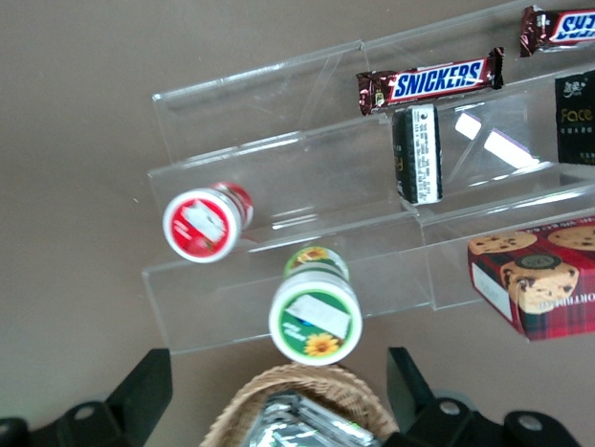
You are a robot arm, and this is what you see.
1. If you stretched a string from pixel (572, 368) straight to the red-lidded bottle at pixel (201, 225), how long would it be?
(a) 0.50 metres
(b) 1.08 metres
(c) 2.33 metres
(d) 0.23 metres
(a)
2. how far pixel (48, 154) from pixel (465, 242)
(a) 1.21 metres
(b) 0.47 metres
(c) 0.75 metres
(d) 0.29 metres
(b)
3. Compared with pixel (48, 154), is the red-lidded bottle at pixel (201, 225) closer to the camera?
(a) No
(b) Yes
(b)
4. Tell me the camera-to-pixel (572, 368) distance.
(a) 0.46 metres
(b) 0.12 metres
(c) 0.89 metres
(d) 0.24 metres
(a)
